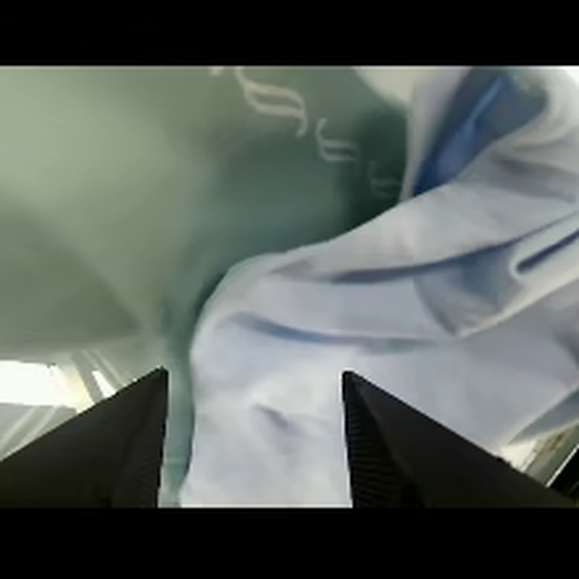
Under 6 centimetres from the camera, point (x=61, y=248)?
No
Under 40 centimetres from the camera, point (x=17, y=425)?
Yes
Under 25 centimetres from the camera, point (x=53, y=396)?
Yes
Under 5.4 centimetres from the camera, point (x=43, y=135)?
No
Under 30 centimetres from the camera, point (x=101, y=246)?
Yes
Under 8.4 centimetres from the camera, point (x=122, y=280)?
No
